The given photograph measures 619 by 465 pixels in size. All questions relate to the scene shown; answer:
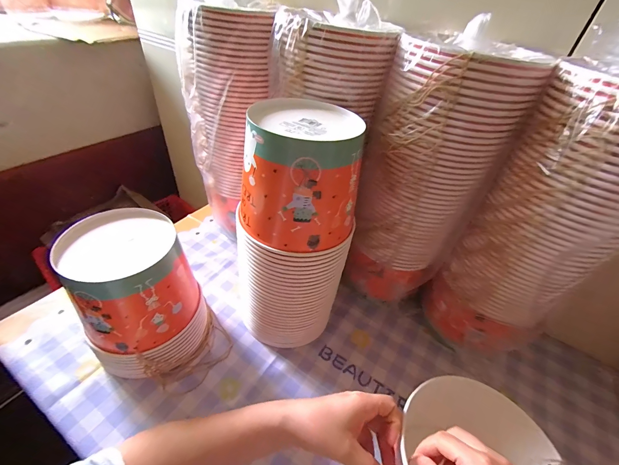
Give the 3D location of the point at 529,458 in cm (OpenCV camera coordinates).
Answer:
(23.3, 24.0, 30.2)

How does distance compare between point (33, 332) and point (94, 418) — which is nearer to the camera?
point (94, 418)

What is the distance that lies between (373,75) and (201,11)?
0.252m

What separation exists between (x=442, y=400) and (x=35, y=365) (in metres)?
0.564

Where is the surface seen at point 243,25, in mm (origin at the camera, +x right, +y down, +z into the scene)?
(-95, -296, 407)

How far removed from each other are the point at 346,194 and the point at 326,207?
0.029 meters

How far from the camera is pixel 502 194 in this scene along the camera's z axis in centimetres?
35.5

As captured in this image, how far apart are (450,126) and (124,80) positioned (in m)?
1.243

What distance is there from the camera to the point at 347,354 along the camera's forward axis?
0.493 meters

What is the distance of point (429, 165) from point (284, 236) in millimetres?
200

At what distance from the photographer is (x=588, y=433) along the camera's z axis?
0.449 meters

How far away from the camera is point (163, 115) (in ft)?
3.286

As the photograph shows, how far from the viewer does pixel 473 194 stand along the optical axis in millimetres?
382

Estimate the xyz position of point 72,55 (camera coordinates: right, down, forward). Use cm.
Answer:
(-67.1, -50.0, 80.5)

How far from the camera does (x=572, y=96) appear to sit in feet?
0.890

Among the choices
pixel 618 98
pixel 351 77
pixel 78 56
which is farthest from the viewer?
pixel 78 56

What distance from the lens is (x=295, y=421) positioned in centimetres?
27.5

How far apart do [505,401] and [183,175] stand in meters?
1.165

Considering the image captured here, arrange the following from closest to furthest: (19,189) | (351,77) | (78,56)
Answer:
1. (351,77)
2. (19,189)
3. (78,56)

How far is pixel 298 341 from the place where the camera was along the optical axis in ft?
1.582

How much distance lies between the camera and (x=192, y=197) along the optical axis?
3.926 feet

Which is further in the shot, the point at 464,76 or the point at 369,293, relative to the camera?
the point at 369,293

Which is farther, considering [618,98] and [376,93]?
[376,93]
